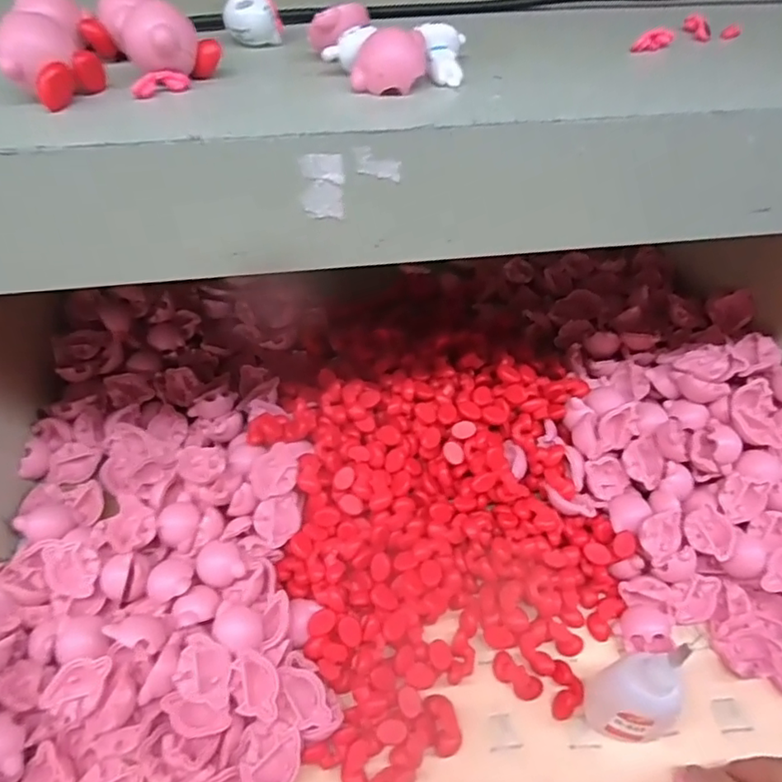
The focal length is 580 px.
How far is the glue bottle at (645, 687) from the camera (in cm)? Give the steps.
Opposite edges: (585, 695), (684, 695)
Physical span ~ 5.1 cm
Span in the image = 684 - 585 = 99 px
Depth = focal length * physical span / span in the image = 580 * 5.1 / 99 = 29.9 cm
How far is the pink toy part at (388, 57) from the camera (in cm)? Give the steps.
Opposite edges: (352, 66), (427, 65)
Physical span ~ 3.2 cm
Span in the image = sqrt((427 - 352)**2 + (66 - 65)**2) = 75 px
Depth = focal length * physical span / span in the image = 580 * 3.2 / 75 = 24.7 cm
